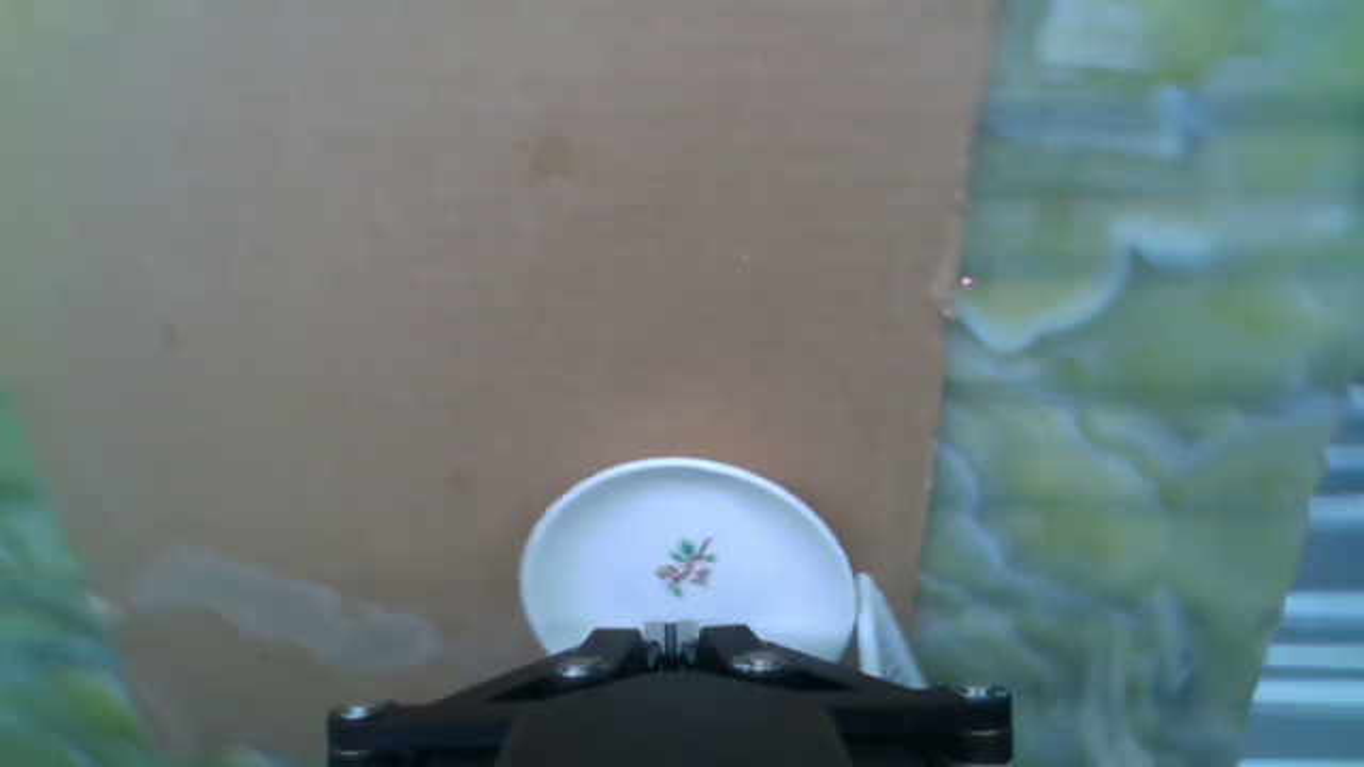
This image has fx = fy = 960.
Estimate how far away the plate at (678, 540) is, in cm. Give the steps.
True span ≈ 9.6 cm
Opposite edges: (525, 553), (847, 561)
Apparent span = √((847 − 525)² + (561 − 553)²) = 322 px
Distance = focal length × true span ÷ apparent span = 960 × 9.6 ÷ 322 = 28.6 cm
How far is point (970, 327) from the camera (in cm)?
26.5
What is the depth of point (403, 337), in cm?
27.9
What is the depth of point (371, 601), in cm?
33.6
